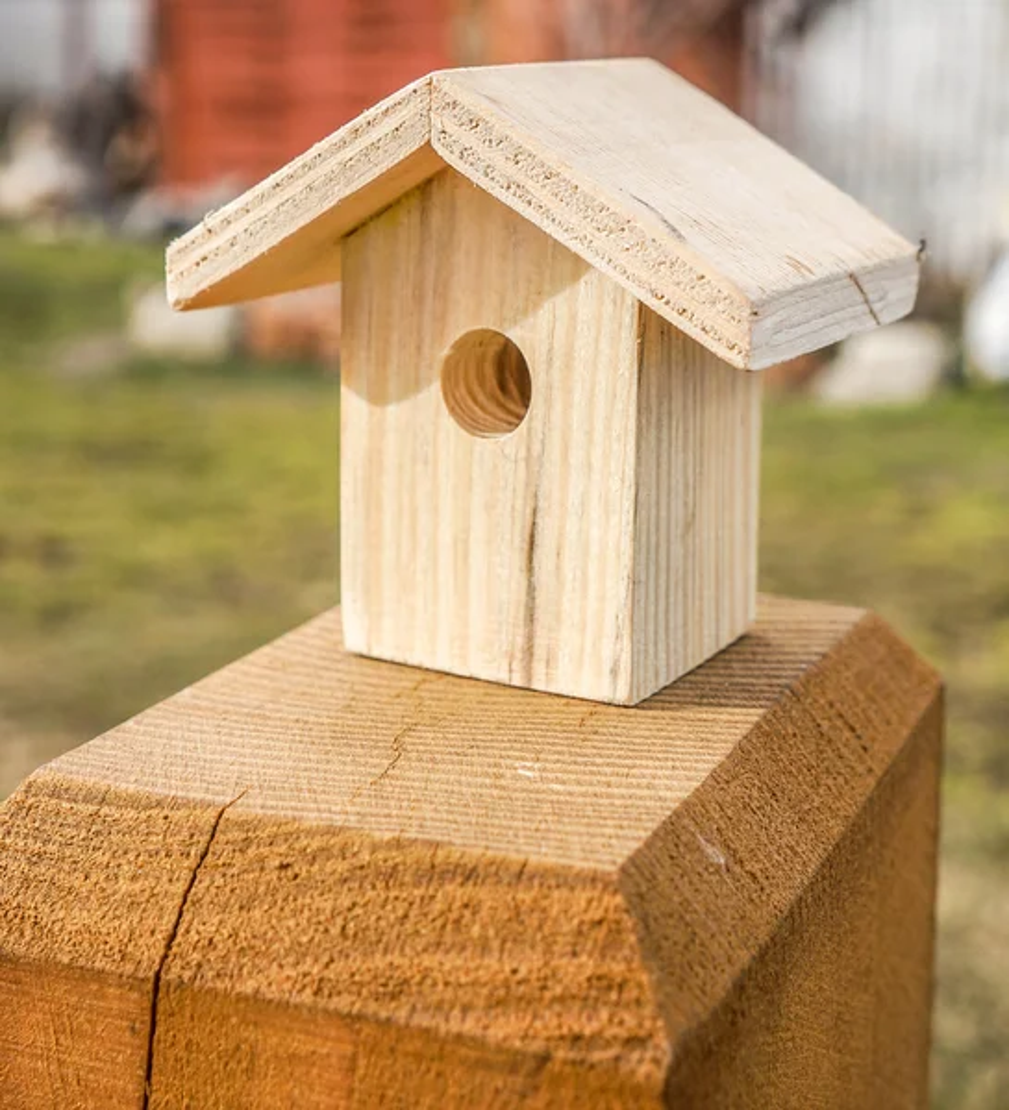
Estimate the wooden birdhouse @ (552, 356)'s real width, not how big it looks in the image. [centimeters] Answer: 11.5 cm.
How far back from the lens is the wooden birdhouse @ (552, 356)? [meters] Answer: 0.386 m.
